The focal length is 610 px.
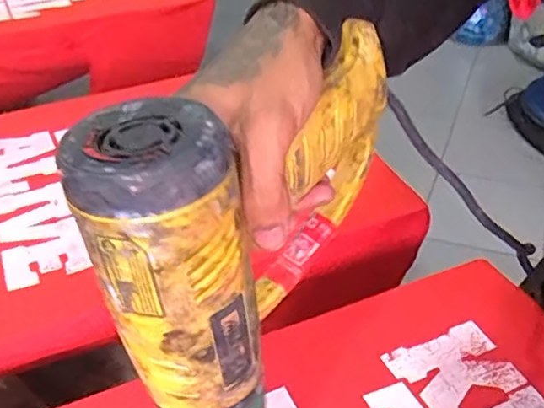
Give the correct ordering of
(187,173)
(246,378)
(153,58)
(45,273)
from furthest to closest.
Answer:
(153,58) → (45,273) → (246,378) → (187,173)

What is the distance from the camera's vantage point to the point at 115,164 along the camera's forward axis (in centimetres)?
24.1

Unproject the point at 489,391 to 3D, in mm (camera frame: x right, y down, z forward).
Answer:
(165, 142, 440)

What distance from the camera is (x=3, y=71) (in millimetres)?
1033

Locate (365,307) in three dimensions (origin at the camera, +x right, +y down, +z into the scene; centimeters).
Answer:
(8.2, 9.1, 51.7)

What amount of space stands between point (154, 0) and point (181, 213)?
950mm

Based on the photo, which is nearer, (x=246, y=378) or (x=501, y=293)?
(x=246, y=378)

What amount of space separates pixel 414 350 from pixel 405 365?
0.018m

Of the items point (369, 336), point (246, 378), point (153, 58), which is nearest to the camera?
point (246, 378)

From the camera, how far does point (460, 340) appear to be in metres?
0.483

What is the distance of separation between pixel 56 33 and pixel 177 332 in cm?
88.6

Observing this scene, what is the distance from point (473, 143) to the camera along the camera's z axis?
2.314 m

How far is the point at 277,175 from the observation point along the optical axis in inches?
11.32

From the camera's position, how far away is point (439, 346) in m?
0.479

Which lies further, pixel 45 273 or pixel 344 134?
pixel 45 273

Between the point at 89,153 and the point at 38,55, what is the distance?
2.884ft

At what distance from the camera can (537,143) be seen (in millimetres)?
2219

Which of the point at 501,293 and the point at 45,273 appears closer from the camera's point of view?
the point at 501,293

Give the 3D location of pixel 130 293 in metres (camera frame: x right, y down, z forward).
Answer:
(-0.062, 0.040, 0.265)

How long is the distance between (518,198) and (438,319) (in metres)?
1.821

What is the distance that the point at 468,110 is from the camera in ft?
7.654

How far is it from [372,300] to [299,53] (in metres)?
0.278

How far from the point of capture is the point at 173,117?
271 millimetres
